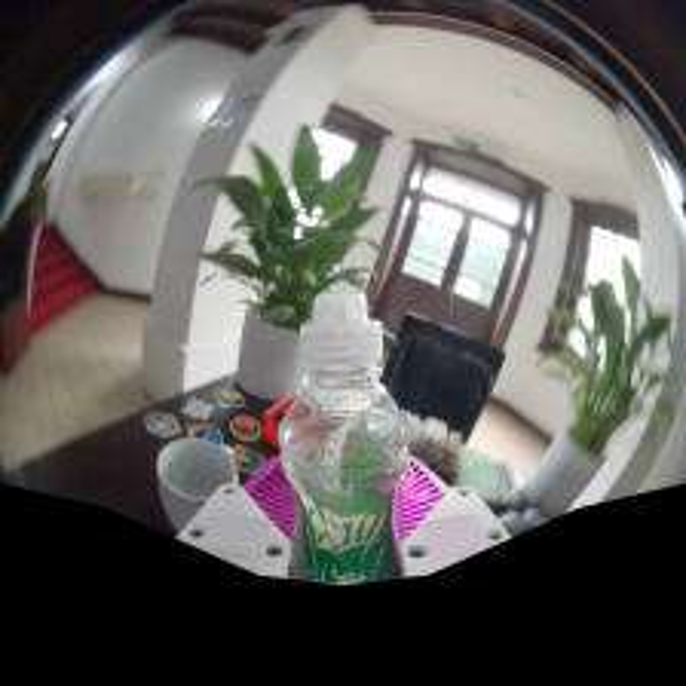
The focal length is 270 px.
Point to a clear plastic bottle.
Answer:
(344, 460)

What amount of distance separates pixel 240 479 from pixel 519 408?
340.7 cm

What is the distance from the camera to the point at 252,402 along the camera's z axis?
49.0cm

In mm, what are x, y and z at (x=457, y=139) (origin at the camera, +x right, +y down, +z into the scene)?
(1426, -2548, 2385)

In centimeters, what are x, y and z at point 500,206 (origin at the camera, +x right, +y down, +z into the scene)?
(205.6, -177.6, 273.9)

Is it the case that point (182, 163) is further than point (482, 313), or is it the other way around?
point (482, 313)

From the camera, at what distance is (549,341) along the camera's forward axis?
7.927ft

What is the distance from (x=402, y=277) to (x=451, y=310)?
78.1 centimetres

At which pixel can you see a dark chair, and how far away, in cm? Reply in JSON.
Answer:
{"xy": [445, 375], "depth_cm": 83.7}

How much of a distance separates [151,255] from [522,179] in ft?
14.528

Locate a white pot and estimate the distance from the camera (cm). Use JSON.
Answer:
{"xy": [267, 359], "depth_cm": 48.3}

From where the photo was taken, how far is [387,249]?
122.21 inches

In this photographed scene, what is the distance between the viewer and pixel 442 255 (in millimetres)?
3184

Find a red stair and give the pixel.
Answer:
(62,283)

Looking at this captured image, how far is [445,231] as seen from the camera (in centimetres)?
310.4

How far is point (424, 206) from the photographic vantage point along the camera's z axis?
3.130 metres

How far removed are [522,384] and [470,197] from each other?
248.0 centimetres

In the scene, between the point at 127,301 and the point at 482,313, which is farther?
the point at 482,313

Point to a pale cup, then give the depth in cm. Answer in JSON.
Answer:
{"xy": [194, 473], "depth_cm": 23.9}

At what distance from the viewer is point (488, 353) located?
2.983 ft

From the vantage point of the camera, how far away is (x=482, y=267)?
9.881 feet

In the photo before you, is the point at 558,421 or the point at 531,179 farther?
the point at 558,421
